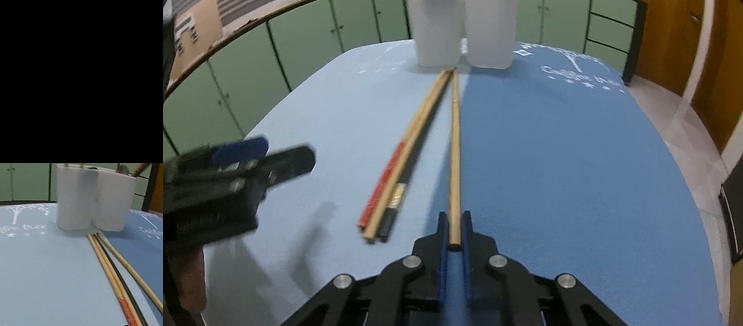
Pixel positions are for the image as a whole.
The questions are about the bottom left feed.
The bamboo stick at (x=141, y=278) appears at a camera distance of 0.229 m.
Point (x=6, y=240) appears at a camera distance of 0.269 m.
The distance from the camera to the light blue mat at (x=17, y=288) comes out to 0.182 m.
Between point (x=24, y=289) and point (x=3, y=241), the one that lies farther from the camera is point (x=3, y=241).
